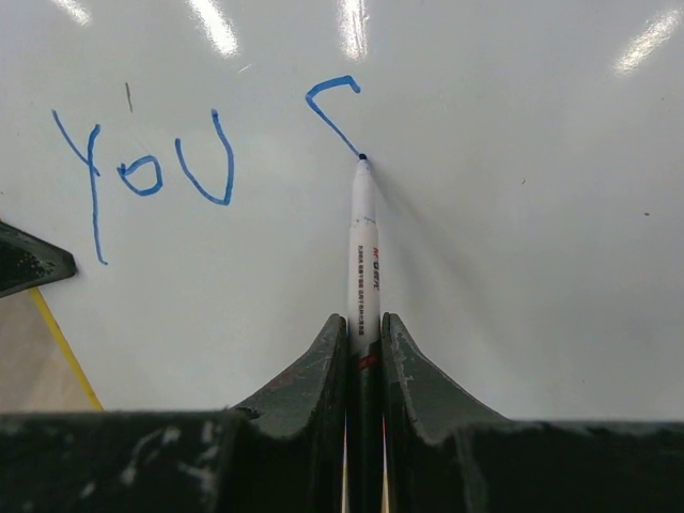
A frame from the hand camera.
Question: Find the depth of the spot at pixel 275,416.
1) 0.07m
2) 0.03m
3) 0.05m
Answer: 1) 0.07m

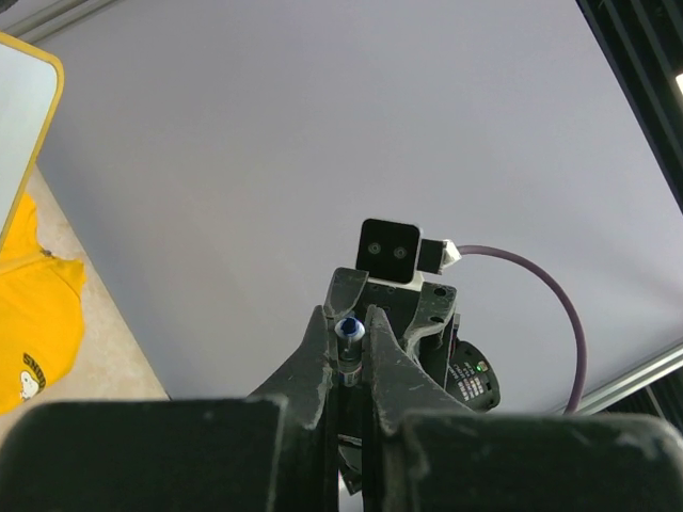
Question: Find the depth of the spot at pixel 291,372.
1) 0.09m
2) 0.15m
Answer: 1) 0.09m

